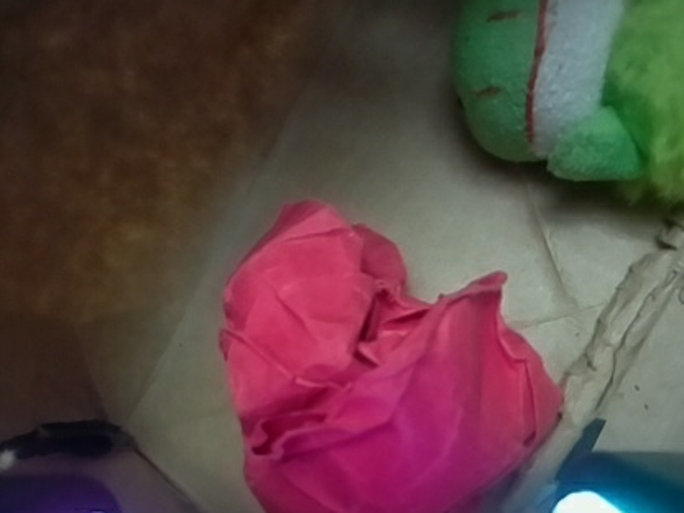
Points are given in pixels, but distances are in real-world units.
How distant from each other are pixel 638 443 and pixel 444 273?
0.050 m

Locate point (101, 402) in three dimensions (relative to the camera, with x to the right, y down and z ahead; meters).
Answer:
(-0.061, 0.036, 0.130)

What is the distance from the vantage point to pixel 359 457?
0.234 ft

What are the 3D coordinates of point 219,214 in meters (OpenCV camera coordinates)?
(-0.030, -0.011, 0.136)

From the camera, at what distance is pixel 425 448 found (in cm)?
7.2

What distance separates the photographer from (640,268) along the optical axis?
0.108m

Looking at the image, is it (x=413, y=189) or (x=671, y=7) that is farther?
(x=413, y=189)

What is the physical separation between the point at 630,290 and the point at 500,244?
27 mm

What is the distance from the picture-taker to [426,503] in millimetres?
74

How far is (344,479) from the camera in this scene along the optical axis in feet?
0.237

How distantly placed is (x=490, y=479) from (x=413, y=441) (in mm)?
17

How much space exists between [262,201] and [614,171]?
0.252 feet

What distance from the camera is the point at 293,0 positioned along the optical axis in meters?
0.132

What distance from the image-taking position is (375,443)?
71 mm

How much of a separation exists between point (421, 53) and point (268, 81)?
3.7 centimetres

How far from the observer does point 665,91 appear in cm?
8.6

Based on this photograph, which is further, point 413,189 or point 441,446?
point 413,189

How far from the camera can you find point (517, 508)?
98 mm

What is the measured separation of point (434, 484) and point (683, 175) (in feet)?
0.206

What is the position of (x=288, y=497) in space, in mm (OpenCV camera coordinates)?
(-8, 35, 76)

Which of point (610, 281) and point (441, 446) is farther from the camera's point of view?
point (610, 281)
